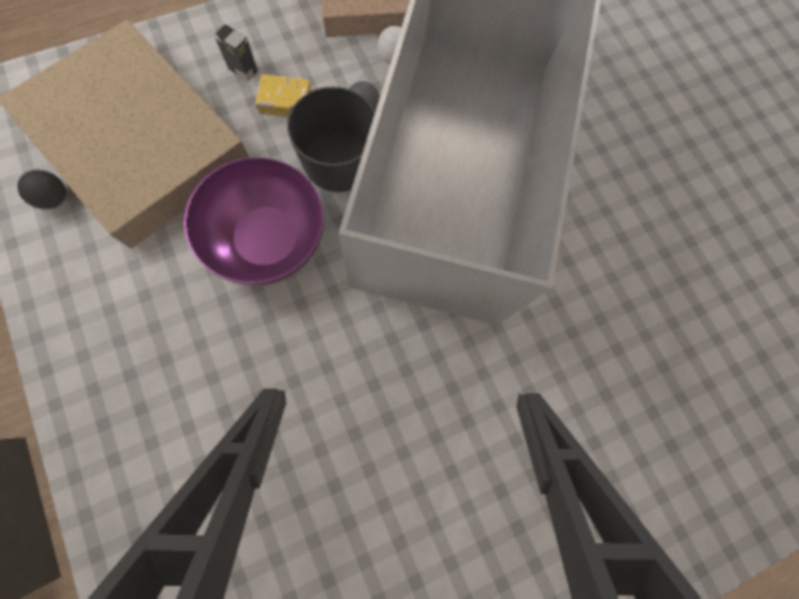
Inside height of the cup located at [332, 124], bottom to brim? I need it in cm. 6.4
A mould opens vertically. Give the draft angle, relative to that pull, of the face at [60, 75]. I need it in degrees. 90
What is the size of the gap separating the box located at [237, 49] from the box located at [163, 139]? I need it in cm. 5.4
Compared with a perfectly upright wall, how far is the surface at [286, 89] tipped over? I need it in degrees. 90
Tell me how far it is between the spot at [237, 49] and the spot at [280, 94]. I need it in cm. 5.9
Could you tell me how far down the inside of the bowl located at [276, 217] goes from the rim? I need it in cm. 4.4
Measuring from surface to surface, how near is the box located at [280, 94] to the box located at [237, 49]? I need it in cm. 1.7
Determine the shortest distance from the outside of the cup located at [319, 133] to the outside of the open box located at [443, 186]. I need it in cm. 0.7
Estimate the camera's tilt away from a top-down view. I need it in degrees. 14
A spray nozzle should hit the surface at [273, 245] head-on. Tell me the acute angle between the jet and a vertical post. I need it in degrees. 0
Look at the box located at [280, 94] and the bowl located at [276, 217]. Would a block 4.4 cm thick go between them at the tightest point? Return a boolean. true
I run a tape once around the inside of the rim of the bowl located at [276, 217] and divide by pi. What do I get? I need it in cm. 12.8
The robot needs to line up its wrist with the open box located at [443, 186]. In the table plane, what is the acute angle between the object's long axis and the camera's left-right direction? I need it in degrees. 76
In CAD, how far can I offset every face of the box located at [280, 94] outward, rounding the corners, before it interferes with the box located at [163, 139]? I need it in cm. 4.4
